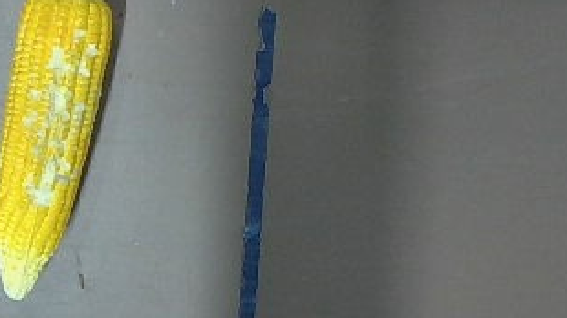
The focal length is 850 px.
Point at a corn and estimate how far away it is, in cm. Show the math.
Pixel: (64, 31)
Edge pixels: (3, 136), (88, 151)
Size in the image = √((88 - 3)² + (151 - 136)²) = 86 px
Actual size ≈ 4.7 cm
Depth = focal length × actual size / size in the image = 850 × 4.7 / 86 = 46.5 cm
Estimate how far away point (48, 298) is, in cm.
52.0
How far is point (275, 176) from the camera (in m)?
0.51
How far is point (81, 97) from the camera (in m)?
0.46
